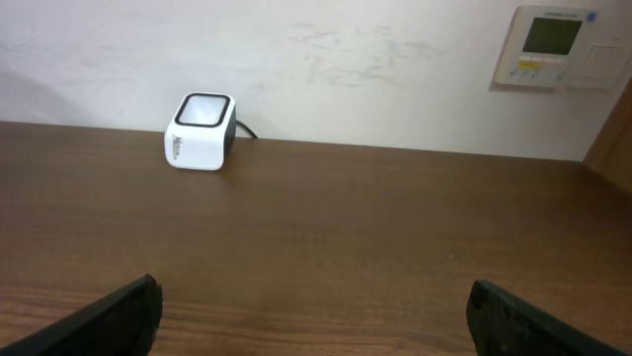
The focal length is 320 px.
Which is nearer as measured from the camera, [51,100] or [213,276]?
[213,276]

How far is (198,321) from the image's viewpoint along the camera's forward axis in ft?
0.891

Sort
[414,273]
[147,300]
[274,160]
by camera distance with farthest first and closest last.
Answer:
1. [274,160]
2. [414,273]
3. [147,300]

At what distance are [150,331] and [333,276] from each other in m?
0.256

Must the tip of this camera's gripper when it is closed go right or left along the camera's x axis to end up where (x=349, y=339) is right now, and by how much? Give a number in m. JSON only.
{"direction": "right", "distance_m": 0.030}

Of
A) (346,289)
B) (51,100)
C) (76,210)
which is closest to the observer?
(346,289)

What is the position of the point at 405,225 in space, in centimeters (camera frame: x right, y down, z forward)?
(12.0, 6.3, 41.5)

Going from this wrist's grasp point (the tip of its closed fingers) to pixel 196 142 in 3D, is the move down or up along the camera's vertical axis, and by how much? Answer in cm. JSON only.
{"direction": "up", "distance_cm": 8.6}

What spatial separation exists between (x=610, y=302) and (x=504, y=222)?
136 millimetres

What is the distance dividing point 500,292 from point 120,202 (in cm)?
44.6

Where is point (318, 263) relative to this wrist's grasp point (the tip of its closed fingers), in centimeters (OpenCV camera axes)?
(0.6, 5.8, 24.8)

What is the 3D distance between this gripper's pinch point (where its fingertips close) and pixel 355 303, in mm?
226

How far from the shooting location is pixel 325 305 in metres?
0.297

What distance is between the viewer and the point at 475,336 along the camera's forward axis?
0.297ft

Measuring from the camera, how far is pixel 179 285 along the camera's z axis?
305mm

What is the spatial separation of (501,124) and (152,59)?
66.3cm

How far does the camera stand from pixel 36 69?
22.39 inches

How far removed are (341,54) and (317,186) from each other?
0.798 feet

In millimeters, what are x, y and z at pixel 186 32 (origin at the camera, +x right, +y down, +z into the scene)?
(-215, -246, 540)

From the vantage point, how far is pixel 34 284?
293 mm

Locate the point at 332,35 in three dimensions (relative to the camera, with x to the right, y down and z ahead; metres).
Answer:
(0.033, -0.242, 0.545)

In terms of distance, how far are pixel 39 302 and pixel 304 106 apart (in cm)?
46.4

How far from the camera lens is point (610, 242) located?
420 millimetres

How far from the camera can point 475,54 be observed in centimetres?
56.0

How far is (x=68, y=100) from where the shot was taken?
0.596 m

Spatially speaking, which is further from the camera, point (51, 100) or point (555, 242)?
point (51, 100)
